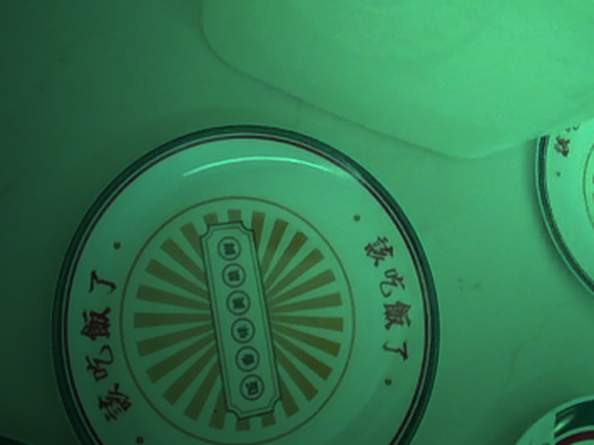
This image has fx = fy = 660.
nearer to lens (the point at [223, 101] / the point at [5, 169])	The point at [5, 169].
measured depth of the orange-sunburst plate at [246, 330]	30.8 cm.
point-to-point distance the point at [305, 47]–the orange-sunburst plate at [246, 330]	13.1 cm.
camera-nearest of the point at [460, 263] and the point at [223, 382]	The point at [223, 382].
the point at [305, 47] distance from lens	28.6 cm.
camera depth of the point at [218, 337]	30.3 cm.
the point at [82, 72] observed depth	30.3 cm.
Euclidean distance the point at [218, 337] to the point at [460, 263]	14.2 cm.
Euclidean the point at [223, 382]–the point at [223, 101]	13.5 cm.
